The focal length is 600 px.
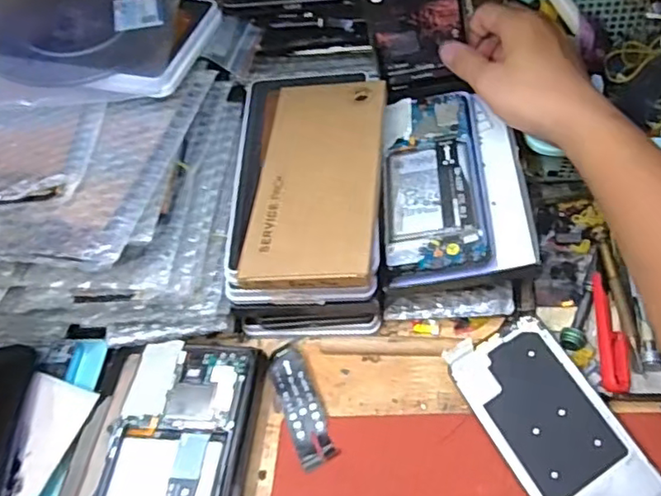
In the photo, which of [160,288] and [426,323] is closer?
[160,288]

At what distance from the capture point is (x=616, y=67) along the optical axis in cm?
48.7

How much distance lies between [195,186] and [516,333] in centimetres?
24.3

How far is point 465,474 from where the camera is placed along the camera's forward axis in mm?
377

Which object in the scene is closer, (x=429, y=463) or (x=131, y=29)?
(x=429, y=463)

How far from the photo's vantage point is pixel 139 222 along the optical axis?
383mm

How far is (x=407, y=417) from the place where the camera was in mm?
405

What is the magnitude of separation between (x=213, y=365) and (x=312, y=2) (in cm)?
27.3

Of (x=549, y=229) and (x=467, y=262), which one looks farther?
(x=549, y=229)

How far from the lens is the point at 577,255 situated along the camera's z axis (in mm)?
439

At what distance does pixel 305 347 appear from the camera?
1.471ft

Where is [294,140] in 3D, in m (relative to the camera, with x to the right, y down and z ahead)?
(-0.025, -0.079, 0.437)

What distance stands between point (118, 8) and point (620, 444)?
0.453m

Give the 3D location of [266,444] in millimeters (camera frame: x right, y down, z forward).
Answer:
(-39, 127, 418)

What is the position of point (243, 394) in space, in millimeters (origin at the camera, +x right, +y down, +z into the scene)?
(-53, 93, 411)

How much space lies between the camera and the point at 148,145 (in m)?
0.409

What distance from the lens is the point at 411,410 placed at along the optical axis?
41.1 cm

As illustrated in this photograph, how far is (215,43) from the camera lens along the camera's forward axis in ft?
1.526

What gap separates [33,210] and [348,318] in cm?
20.9

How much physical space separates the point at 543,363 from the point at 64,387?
316mm

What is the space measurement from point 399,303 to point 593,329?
13.8cm
